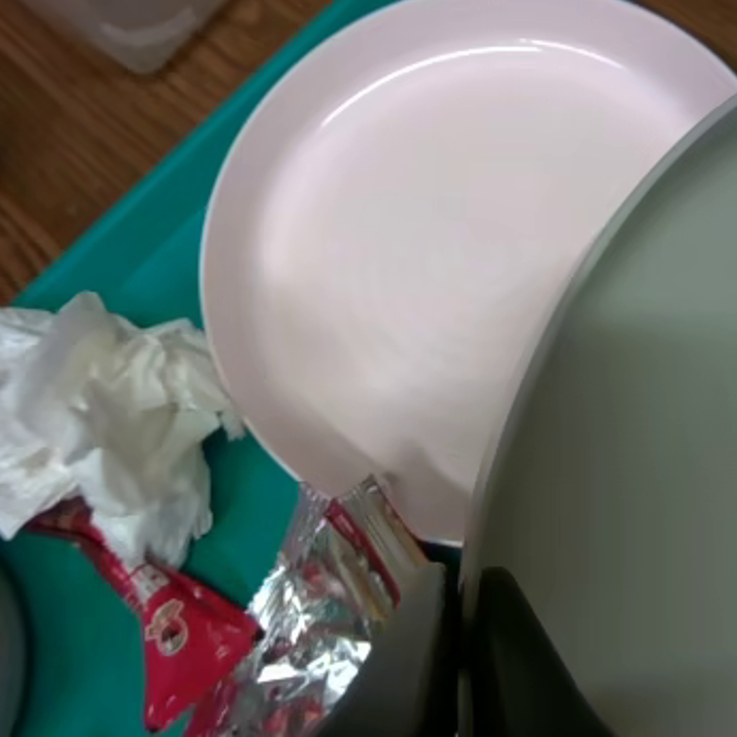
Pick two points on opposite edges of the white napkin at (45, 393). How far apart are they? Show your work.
Real span ≈ 6.7 cm
Endpoints: (1, 533), (77, 296)
Apparent span = √((77 − 1)² + (533 − 296)²) = 249 px
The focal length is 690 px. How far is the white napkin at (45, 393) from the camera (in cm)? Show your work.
Depth = focal length × real span ÷ apparent span = 690 × 6.7 ÷ 249 = 18.6 cm
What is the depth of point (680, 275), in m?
0.12
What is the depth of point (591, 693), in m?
0.11
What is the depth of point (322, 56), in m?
0.24
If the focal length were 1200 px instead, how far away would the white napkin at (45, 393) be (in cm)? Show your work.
Depth = focal length × real span ÷ apparent span = 1200 × 6.7 ÷ 249 = 32.3 cm
